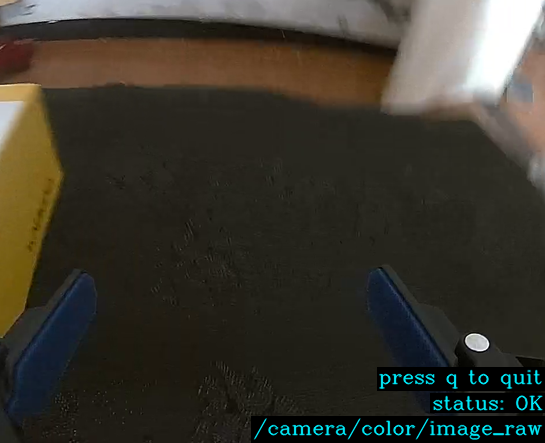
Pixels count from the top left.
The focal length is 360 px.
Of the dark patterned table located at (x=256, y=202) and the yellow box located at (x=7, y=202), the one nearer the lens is the yellow box.
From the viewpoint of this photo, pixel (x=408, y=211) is 14 in away.
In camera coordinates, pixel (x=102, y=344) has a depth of 9 in.
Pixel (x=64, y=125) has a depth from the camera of 14 in.
